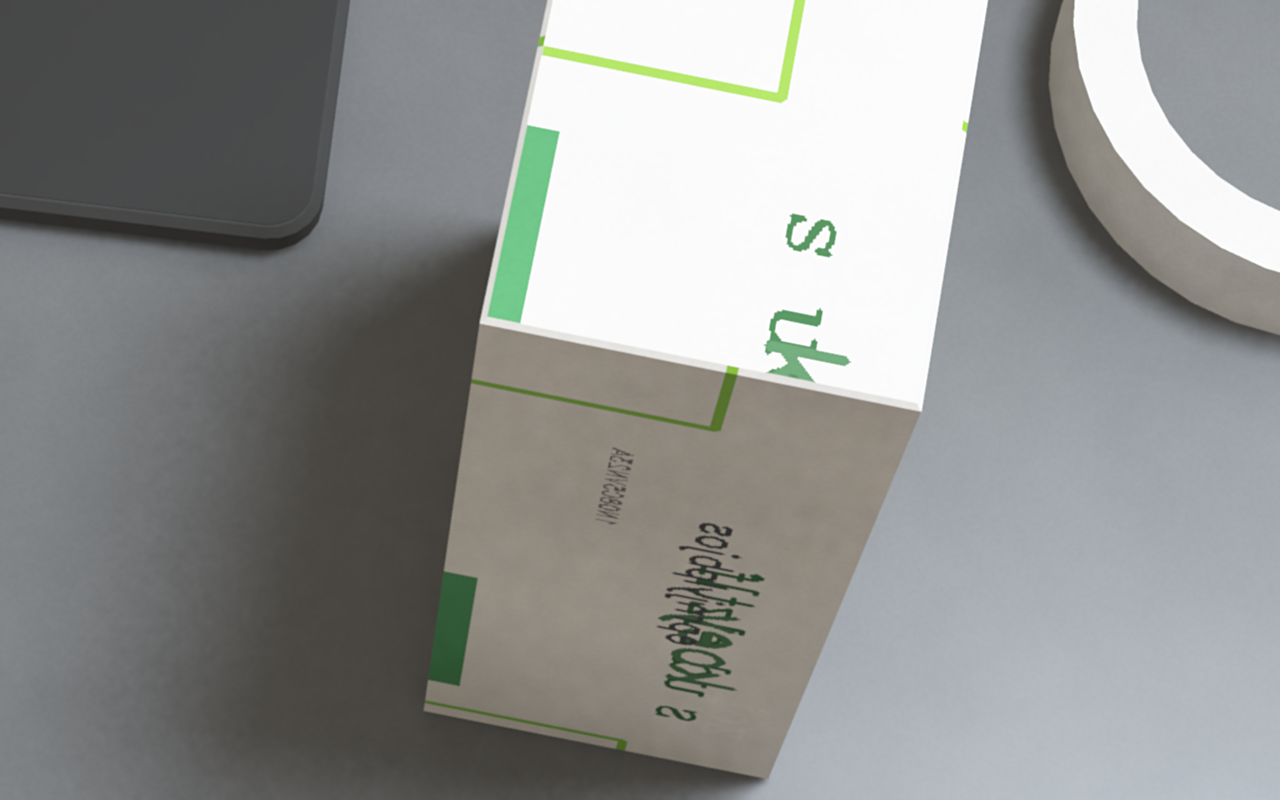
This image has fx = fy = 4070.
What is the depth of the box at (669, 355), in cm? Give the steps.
True size ≈ 6.0 cm
Edge pixels: (479, 325), (922, 396)
Apparent size = sqrt((922 - 479)^2 + (396 - 325)^2) = 449 px
Depth = focal length * true size / apparent size = 4070 * 6.0 / 449 = 54.4 cm
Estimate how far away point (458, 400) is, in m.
0.72
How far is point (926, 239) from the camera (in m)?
0.55
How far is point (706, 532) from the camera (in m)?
0.60
